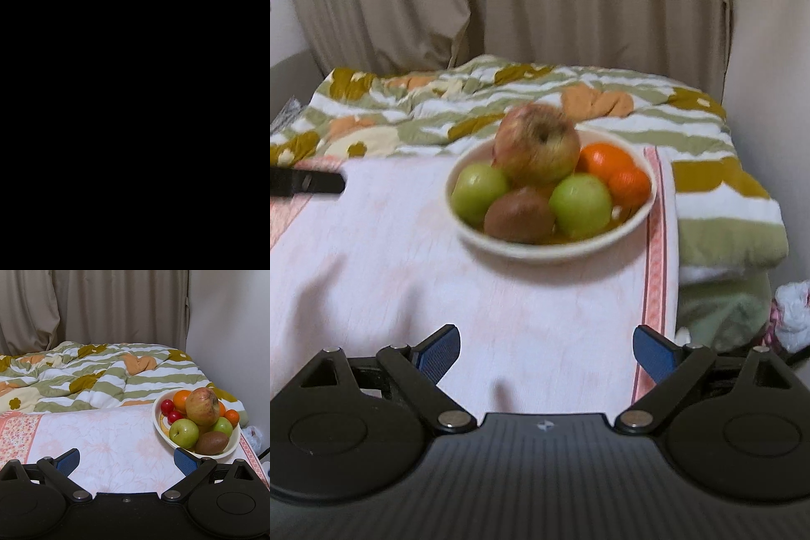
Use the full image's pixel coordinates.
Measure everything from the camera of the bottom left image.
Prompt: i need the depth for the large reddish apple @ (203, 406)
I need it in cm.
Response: 24.5

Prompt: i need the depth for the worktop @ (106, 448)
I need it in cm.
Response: 27.3

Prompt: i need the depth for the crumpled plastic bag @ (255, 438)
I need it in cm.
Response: 61.1

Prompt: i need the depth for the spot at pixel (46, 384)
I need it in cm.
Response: 72.5

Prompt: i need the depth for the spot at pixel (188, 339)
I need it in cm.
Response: 124.1

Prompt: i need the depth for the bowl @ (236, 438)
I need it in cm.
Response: 26.2

